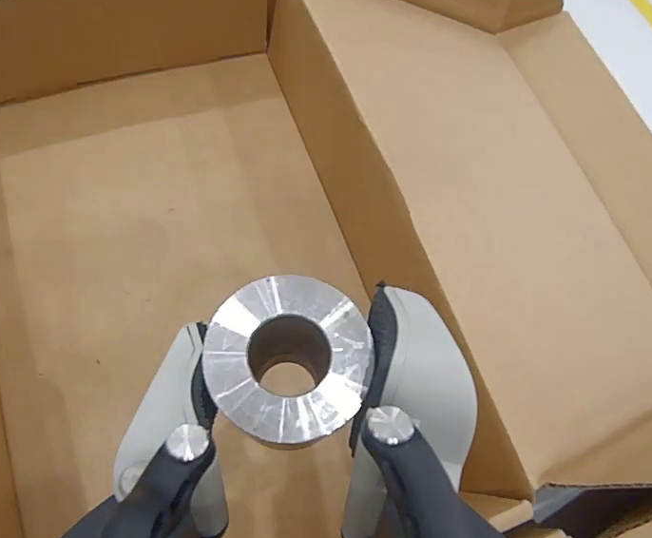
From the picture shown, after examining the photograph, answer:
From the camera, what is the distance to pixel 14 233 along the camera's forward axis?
0.827ft

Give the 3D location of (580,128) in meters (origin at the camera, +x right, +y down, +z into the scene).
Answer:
(0.193, -0.107, 0.361)

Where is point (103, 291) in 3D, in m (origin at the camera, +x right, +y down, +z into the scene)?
(-0.124, 0.012, 0.246)

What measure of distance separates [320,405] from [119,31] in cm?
27.9

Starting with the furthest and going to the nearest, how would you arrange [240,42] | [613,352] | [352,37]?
[240,42], [352,37], [613,352]

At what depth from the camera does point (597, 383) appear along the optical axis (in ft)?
0.723

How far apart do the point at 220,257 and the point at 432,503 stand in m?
0.213

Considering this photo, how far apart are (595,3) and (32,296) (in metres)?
1.867

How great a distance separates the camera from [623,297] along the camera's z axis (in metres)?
0.283

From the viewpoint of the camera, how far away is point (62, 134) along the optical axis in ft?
0.929

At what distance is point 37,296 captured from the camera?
0.239 meters

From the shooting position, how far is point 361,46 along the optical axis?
0.269 meters

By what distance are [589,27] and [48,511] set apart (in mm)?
1798

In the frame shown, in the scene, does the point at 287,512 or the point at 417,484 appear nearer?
the point at 417,484

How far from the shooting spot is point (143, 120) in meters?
0.296

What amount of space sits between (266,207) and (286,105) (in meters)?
0.081

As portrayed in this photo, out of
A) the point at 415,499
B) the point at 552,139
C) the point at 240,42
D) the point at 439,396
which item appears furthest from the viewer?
the point at 552,139

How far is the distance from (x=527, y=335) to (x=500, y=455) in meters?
0.058

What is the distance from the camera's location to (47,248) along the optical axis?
25.1 centimetres

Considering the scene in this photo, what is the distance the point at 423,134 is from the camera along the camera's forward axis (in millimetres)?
252

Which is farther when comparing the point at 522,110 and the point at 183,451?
the point at 522,110

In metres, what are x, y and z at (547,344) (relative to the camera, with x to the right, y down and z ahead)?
(0.104, 0.036, 0.215)

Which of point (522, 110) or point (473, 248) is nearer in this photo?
point (473, 248)
